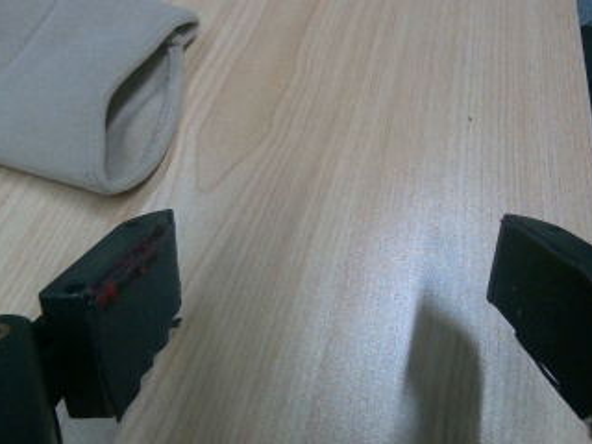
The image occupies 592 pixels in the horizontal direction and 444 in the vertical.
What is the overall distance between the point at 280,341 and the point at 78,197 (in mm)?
76

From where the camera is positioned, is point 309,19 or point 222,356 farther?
point 309,19

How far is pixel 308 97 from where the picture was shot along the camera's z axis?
150 millimetres

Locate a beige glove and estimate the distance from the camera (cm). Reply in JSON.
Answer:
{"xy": [43, 82], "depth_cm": 14.0}

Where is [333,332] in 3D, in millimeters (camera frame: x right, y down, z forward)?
(10, 29, 107)

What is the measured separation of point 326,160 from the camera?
5.35 inches

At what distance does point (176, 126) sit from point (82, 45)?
0.165 feet

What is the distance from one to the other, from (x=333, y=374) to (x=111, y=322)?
0.189 feet

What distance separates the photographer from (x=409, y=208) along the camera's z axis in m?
0.13

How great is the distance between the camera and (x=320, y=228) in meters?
0.12

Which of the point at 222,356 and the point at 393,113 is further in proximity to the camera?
the point at 393,113

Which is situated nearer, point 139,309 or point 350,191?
point 139,309

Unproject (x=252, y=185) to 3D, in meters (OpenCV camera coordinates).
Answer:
(-0.014, -0.012, 0.129)

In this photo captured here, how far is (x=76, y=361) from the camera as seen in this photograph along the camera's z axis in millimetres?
63

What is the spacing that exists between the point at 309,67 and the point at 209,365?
0.381ft

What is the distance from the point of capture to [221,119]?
142 mm

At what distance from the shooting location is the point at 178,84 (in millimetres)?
146

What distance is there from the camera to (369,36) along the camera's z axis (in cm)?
17.0
